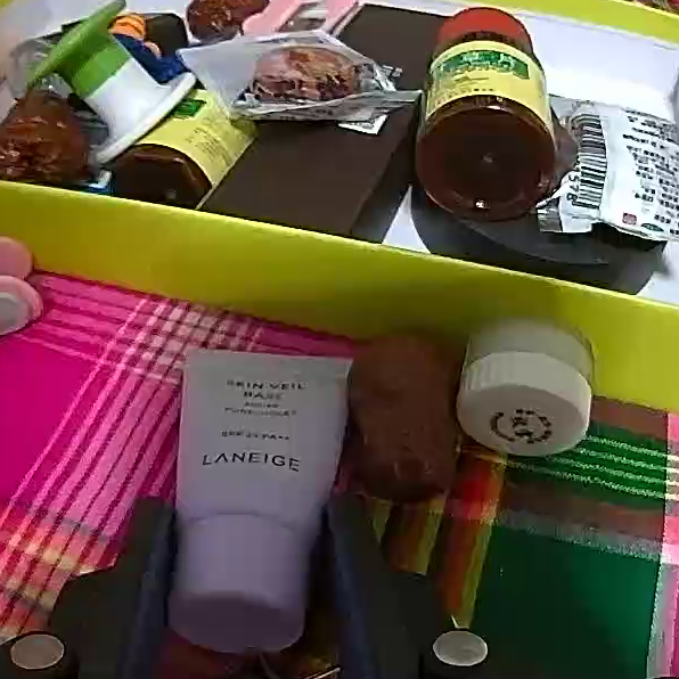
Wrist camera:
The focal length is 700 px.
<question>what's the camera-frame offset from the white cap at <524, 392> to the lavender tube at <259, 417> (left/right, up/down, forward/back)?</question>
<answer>0.050 m to the left, 0.005 m down, 0.006 m forward.</answer>
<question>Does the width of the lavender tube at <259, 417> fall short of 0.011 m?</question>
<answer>No.</answer>
